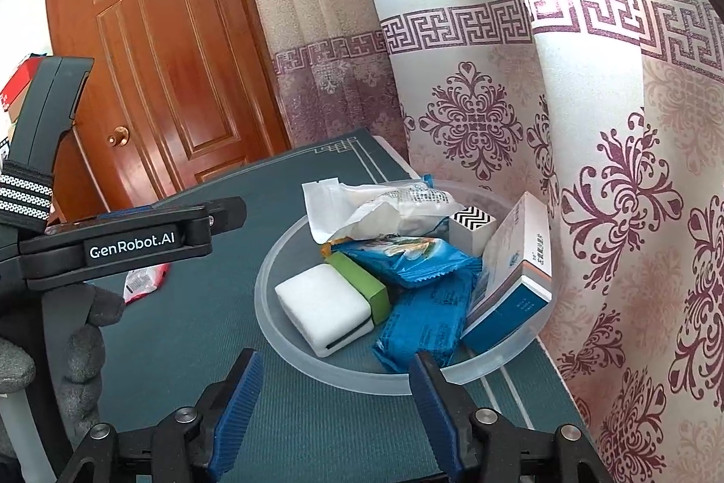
Grasp planning: width of the white soap-like bar at x=323, y=306 in centimetres? Leave out the unit.
4.6
depth of the blue snack packet at x=409, y=263
[centimetres] Leave out the unit.
18.6
